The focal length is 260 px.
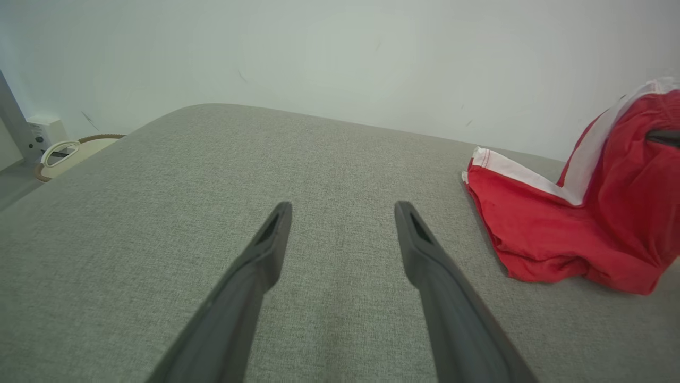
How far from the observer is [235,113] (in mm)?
428

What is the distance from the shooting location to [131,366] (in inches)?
5.53

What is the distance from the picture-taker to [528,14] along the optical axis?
19.08 inches

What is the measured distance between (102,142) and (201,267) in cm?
71.1

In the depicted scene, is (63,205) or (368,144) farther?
(368,144)

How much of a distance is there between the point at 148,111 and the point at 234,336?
74.9 centimetres

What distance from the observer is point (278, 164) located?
11.76 inches

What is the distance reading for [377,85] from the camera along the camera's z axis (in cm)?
57.2

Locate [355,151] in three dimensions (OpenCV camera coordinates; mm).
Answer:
(24, -45, 345)

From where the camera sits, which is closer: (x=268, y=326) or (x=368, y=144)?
(x=268, y=326)

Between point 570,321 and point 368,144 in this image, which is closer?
point 570,321

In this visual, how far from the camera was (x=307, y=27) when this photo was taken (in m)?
0.52

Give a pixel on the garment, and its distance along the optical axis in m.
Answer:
[563,234], 0.244 m

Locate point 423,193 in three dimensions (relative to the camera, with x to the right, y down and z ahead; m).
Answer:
(0.095, 0.009, 0.286)

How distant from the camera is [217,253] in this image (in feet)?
0.65

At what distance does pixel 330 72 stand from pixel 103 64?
528mm

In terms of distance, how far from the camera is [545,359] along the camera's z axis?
172 mm

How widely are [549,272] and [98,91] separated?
2.987 feet
